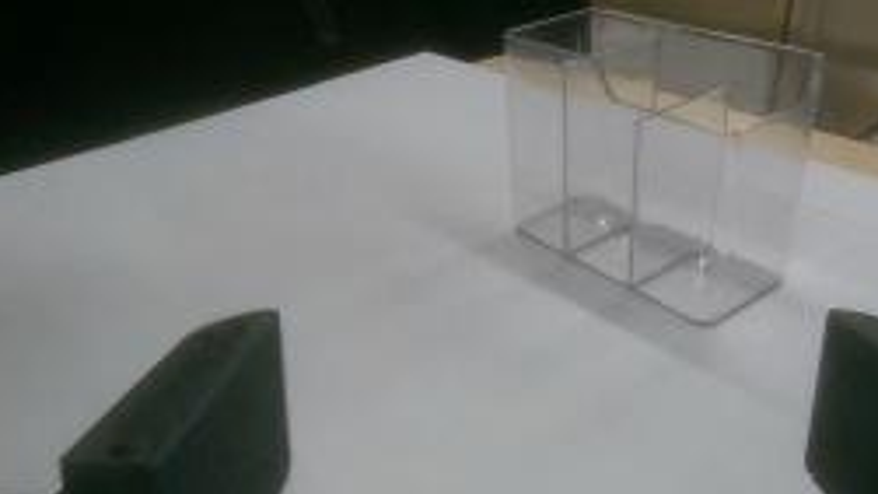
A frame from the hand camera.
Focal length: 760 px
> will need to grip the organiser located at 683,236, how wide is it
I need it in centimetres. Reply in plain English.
The real-world width of the organiser located at 683,236 is close to 13.1 cm.
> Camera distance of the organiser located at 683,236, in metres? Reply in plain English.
From where the picture was taken, the organiser located at 683,236 is about 0.305 m away.
